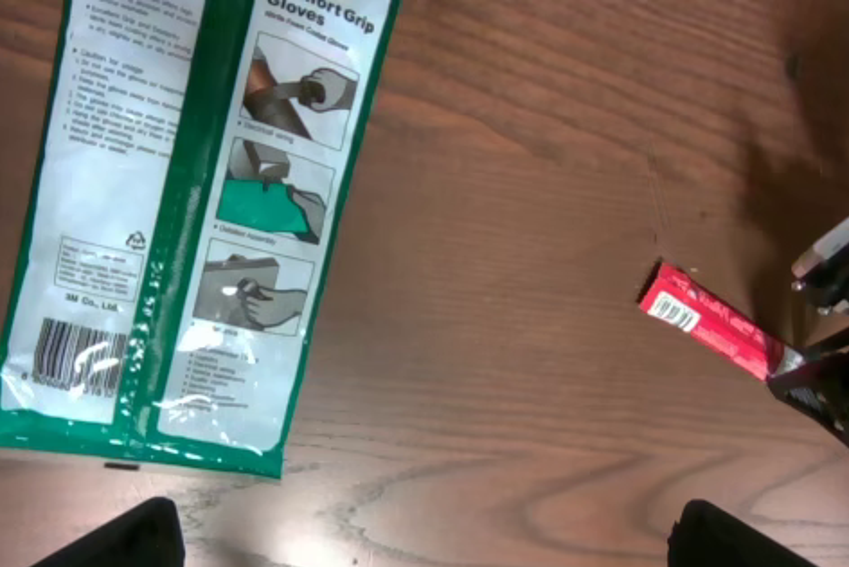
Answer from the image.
- the barcode at (80, 351) along-axis distance ahead of gripper (cm): 16.1
- end effector tip to the green glove pack at (211, 90) distance (cm): 23.3
- L/R of the barcode at (80, 351) w.r.t. gripper: left
